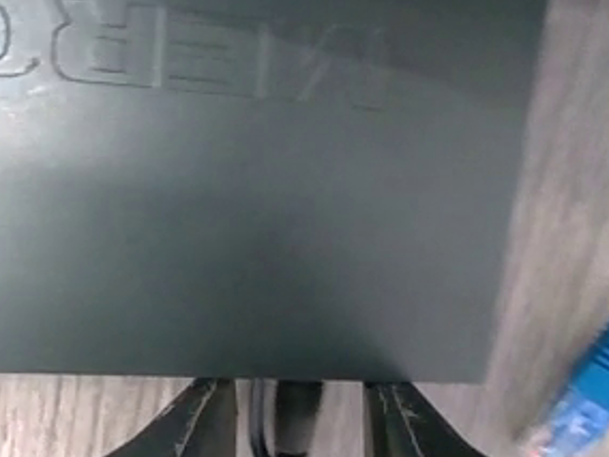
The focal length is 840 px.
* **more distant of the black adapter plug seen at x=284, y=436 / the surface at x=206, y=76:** The black adapter plug seen at x=284, y=436
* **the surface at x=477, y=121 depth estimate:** 5.2 in
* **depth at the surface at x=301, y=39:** 4.9 in
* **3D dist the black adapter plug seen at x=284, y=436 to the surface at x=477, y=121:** 2.6 in
